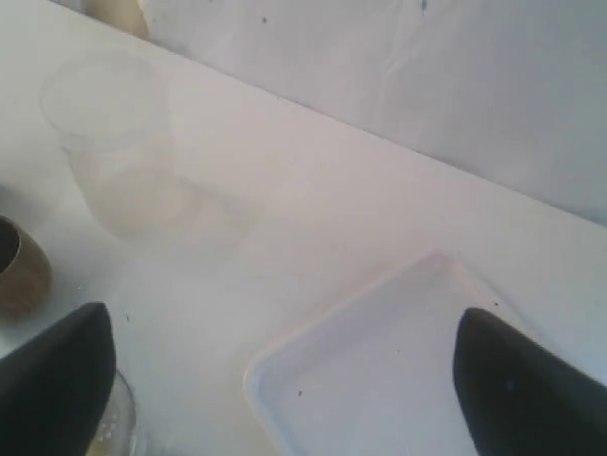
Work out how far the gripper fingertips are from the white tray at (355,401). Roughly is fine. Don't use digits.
twelve inches
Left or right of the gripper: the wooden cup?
left
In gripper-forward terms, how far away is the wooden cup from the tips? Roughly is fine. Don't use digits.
nine inches
